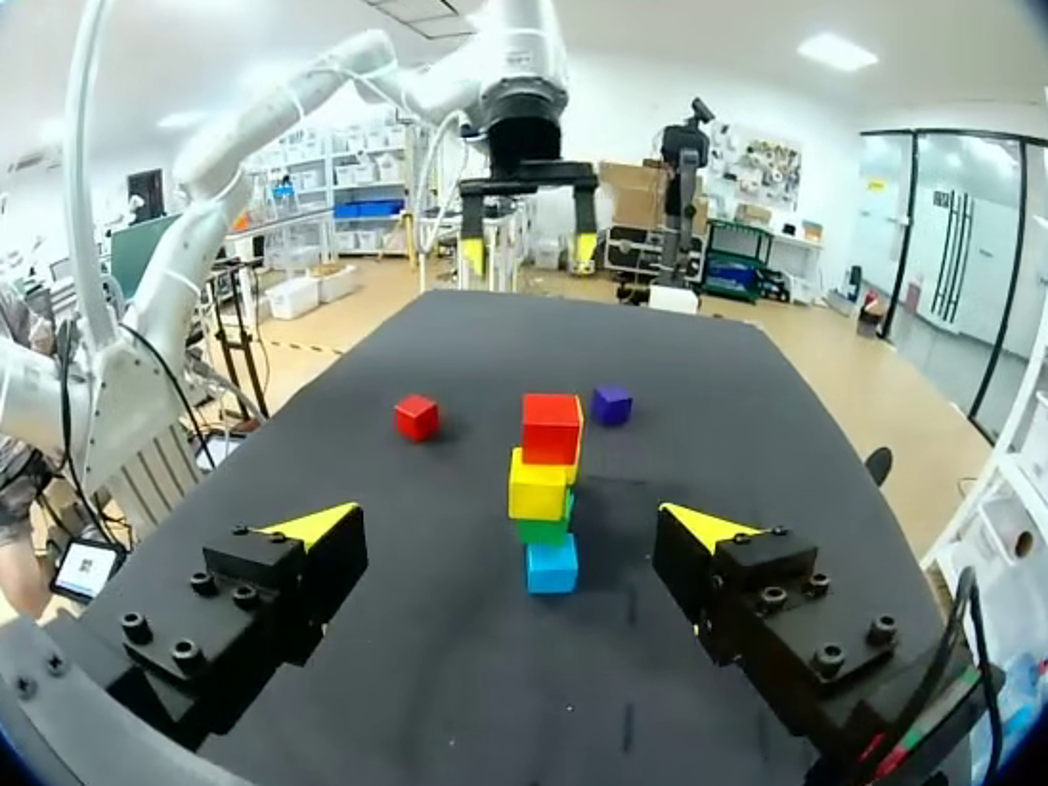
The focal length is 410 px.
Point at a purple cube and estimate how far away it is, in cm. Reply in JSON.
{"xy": [612, 400], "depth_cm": 40.0}
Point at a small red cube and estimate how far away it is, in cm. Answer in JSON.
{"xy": [417, 415], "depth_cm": 36.3}
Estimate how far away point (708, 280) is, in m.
3.816
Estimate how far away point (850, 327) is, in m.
3.337
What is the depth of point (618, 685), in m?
0.173
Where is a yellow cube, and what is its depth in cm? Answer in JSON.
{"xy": [536, 486], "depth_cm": 21.0}
